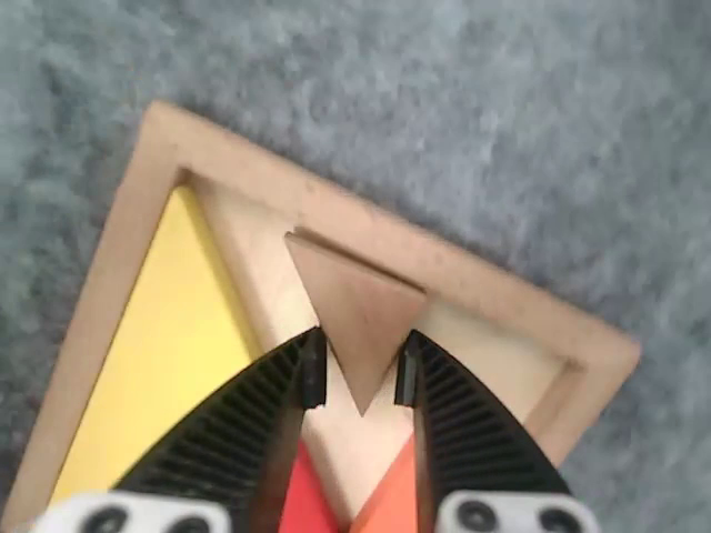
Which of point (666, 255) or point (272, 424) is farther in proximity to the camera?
point (666, 255)

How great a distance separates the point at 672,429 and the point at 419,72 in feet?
0.372

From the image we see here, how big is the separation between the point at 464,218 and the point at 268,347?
58 mm

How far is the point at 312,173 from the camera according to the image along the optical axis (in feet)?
0.364

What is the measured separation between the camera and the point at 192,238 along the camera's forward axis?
0.112 meters

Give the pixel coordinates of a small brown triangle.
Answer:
[356, 305]

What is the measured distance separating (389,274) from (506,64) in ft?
0.168

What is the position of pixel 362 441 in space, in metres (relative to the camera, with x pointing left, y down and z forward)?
(-0.003, 0.048, 0.135)

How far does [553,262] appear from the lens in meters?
0.120

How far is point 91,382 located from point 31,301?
0.025 m

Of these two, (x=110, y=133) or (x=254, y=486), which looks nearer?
(x=254, y=486)

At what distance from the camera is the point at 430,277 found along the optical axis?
115 millimetres

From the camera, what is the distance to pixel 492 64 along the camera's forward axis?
10.7 cm

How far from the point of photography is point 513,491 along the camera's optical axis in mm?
79

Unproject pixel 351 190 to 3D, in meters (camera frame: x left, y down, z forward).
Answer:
(0.000, -0.016, 0.115)

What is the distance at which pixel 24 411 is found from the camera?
0.134m

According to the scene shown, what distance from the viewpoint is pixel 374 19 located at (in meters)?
0.104
